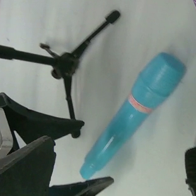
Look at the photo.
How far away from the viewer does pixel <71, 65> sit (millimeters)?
465 millimeters
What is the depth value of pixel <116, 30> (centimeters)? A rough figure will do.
42 centimeters
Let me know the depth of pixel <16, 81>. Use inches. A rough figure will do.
26 inches
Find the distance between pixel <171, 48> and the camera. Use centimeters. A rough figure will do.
34 centimeters
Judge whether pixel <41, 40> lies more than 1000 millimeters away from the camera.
Nope
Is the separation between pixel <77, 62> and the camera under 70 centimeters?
Yep
